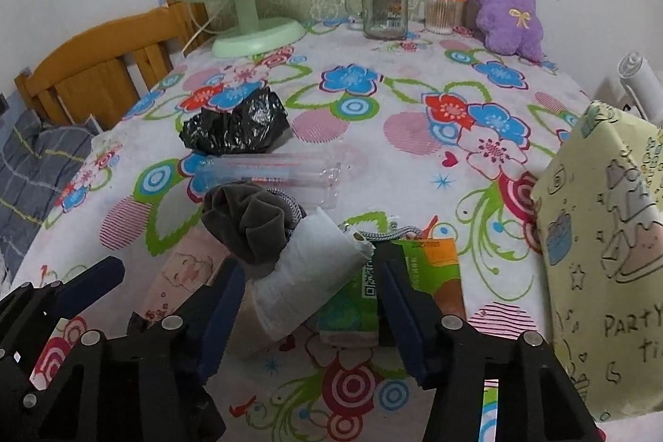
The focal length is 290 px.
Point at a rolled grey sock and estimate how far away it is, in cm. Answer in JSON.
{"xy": [252, 223], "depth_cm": 13.8}
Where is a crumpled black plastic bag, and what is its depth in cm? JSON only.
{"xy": [238, 123], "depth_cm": 23.6}
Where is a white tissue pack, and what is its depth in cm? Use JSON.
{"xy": [308, 274], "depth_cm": 12.4}
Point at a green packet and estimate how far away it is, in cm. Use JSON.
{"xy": [426, 274], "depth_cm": 13.4}
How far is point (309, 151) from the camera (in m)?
0.244
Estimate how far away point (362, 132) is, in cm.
25.3
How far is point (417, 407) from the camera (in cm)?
10.8
